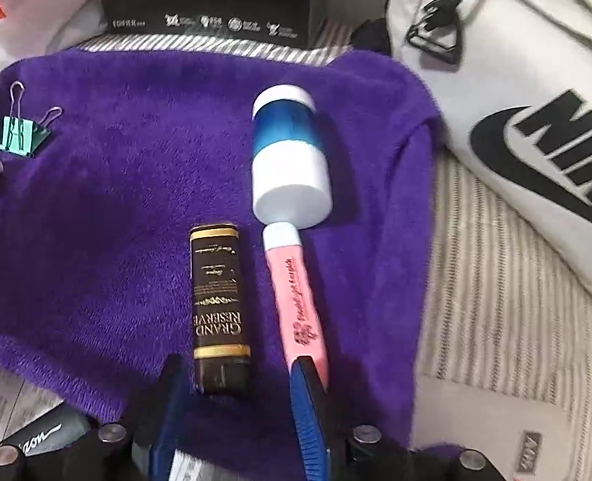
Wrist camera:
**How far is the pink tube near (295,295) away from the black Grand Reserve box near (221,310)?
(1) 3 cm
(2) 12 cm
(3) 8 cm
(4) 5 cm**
1

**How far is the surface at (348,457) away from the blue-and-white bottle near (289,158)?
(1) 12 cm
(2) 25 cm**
1

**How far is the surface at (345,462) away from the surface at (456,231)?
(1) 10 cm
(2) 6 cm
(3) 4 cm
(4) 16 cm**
4

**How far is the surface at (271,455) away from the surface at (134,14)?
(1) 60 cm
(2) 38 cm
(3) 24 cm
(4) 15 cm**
2

